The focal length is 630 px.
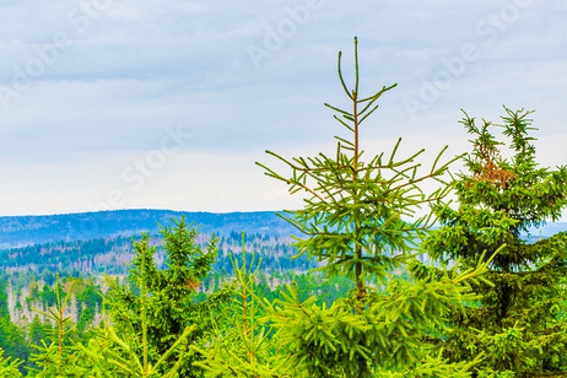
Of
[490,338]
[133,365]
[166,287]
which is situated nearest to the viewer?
[133,365]

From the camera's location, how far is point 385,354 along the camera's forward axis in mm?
6131

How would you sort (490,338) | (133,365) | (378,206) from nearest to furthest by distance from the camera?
1. (133,365)
2. (378,206)
3. (490,338)

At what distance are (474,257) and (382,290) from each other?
20.0ft

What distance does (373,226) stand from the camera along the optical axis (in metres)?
6.52

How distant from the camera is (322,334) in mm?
5962

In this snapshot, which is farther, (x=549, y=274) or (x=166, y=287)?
(x=166, y=287)

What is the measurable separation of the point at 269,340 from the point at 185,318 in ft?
27.6

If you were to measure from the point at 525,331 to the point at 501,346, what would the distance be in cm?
107

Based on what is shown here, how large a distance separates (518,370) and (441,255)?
107 inches

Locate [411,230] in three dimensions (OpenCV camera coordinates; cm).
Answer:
(136, 43, 652)

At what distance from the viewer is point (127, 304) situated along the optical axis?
1551cm

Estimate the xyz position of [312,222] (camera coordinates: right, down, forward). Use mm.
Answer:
(321, 360, 6605)

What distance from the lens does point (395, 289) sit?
6.06m

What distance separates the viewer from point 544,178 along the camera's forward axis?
39.7 feet

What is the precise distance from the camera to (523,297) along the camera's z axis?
11.9m

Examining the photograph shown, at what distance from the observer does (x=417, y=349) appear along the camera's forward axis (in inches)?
240

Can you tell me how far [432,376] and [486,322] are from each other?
6.35 m

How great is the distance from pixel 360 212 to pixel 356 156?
0.66m

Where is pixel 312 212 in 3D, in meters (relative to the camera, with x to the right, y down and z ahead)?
(0.32, 0.26, 6.57)

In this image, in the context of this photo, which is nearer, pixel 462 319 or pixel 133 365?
pixel 133 365

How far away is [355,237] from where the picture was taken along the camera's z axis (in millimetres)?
6551

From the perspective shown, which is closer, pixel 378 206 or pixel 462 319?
pixel 378 206
